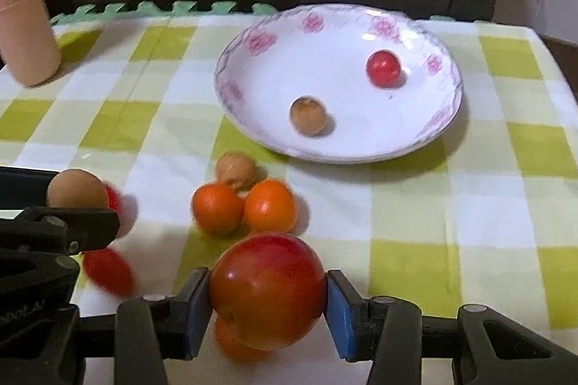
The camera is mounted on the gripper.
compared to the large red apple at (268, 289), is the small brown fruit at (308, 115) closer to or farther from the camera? farther
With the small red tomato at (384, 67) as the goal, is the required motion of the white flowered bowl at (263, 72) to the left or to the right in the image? right
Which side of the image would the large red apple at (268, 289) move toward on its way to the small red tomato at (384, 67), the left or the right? right
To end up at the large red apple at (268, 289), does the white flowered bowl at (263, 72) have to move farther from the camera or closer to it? closer
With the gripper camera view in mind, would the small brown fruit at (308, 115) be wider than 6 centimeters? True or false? false
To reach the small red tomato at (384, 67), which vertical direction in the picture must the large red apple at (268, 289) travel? up
